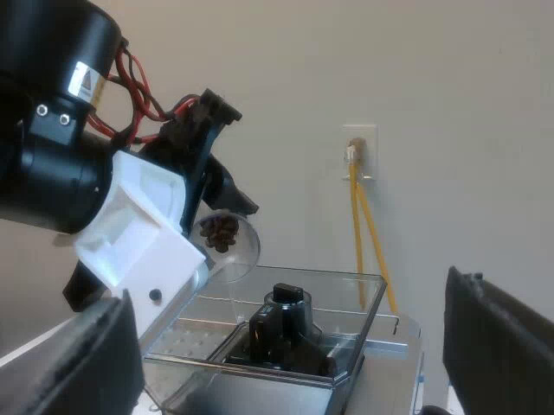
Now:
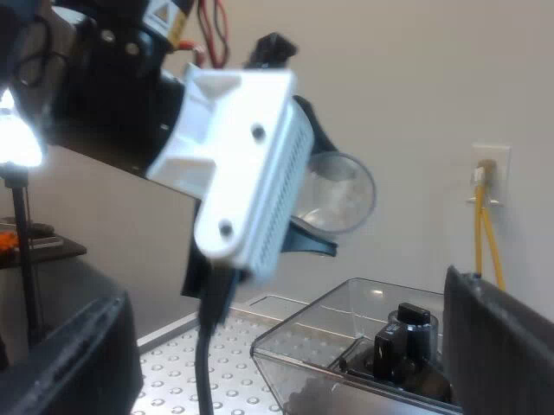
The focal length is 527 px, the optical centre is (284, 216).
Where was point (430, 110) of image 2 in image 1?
[301, 92]
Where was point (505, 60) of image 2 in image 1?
[364, 41]
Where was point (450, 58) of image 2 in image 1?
[315, 41]
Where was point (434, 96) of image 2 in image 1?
[303, 79]
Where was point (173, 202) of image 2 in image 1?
hidden
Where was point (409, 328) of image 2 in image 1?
[284, 307]
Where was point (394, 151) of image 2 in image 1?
[271, 135]
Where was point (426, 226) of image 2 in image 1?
[307, 206]
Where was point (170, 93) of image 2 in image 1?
moved
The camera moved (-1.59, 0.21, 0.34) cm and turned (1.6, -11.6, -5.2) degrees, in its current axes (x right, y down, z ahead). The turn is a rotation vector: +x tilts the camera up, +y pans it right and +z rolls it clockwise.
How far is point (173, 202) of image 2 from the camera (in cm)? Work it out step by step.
In image 1: hidden, so can't triangulate
Depth ≈ 144.2 cm
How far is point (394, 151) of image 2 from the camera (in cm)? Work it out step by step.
In image 1: (271, 135)
Lens distortion: small
Corrected for the turn = (271, 135) rotated by (-1.6, 11.6, 5.2) degrees = (385, 153)
Shift in x = 385 - 394 = -9 px, too small to triangulate
Depth ≈ 111.6 cm
